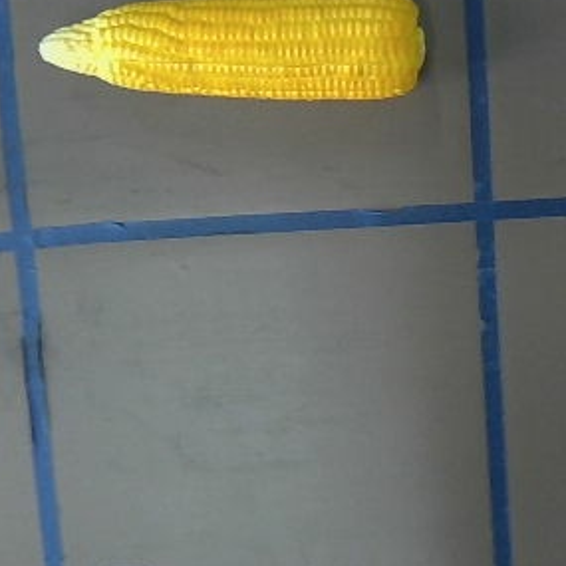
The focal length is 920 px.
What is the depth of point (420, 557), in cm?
49.3
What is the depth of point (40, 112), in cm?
47.2
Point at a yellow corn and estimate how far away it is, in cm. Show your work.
Location: (284, 46)
Edge pixels: (40, 44), (424, 44)
Apparent span = 424 - 40 = 384 px
Physical span ≈ 18.4 cm
Depth = focal length × physical span / apparent span = 920 × 18.4 / 384 = 44.1 cm
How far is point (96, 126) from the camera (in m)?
0.47
